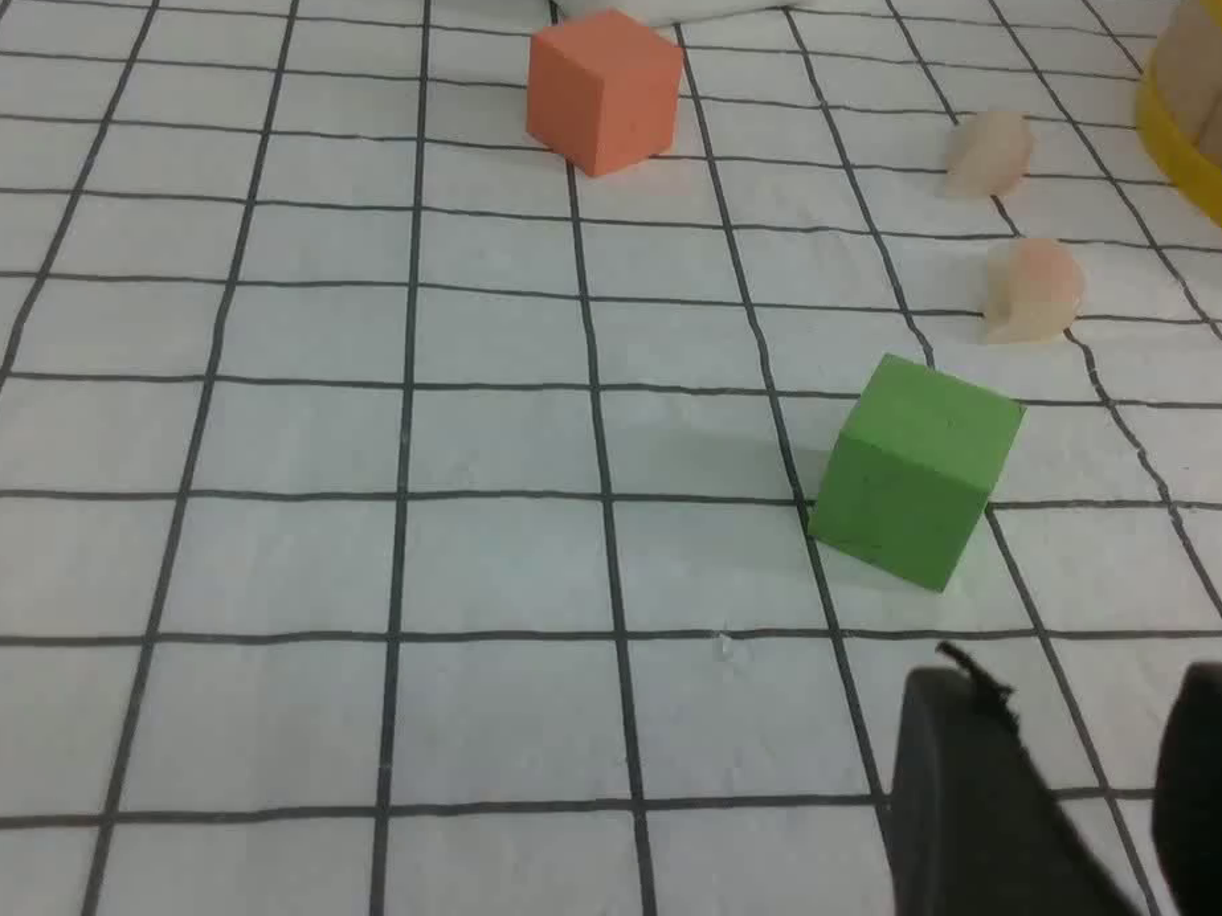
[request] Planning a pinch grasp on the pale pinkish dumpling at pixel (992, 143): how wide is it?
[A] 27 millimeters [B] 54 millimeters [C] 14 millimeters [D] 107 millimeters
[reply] [A] 27 millimeters
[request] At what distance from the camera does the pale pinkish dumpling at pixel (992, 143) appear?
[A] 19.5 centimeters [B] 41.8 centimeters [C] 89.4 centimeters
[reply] [B] 41.8 centimeters
